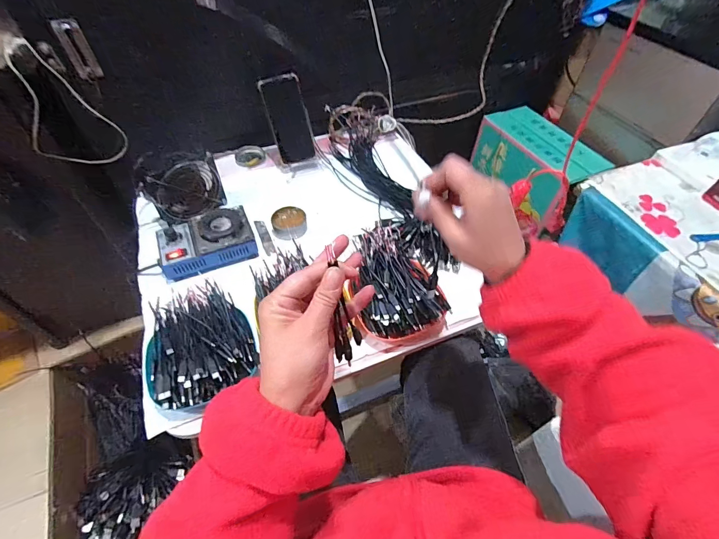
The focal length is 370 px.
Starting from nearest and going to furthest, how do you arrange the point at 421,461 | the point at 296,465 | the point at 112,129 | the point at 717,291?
the point at 296,465 → the point at 421,461 → the point at 717,291 → the point at 112,129

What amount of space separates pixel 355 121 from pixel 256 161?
0.808ft

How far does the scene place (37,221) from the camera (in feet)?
2.629

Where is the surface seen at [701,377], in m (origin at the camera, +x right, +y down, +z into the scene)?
(0.280, 0.088, 0.301)

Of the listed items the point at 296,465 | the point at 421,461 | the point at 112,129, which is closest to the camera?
the point at 296,465

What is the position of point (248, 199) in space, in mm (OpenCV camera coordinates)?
(-219, -138, 725)

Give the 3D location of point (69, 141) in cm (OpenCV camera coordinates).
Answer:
(-52.5, -23.2, 66.4)

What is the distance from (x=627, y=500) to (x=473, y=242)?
0.243 metres

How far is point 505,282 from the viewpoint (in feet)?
1.097

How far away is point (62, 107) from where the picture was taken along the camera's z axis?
0.635 meters

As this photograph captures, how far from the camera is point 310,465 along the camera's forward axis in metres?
0.271

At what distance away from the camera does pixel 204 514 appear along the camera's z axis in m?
0.267

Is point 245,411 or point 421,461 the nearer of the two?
point 245,411

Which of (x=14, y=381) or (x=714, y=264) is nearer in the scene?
(x=714, y=264)

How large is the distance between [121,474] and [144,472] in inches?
1.42

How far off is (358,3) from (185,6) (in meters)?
0.324

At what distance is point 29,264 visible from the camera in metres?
0.887

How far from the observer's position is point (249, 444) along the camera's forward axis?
0.264 m

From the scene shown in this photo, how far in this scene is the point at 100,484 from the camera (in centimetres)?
65.2

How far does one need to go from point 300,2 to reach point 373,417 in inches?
37.59

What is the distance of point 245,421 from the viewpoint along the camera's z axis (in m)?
0.273

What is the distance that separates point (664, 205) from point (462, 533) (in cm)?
72.5
